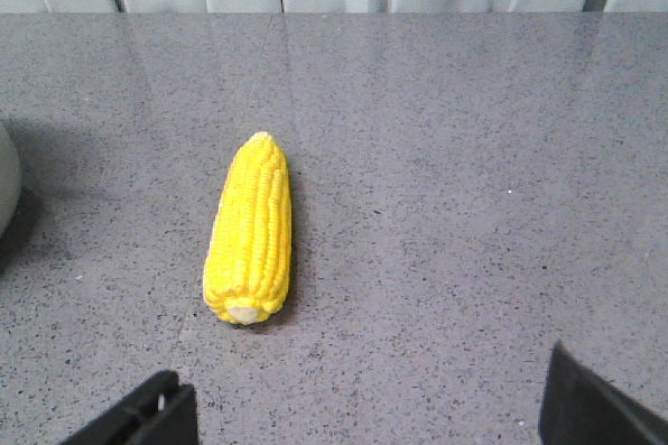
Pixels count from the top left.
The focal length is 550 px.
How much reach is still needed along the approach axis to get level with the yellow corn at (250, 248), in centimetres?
21 cm

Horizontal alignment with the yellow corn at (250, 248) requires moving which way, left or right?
left

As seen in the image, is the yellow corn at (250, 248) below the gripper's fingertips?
no

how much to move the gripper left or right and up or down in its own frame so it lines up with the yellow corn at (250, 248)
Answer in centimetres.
left 7 cm, then down 4 cm

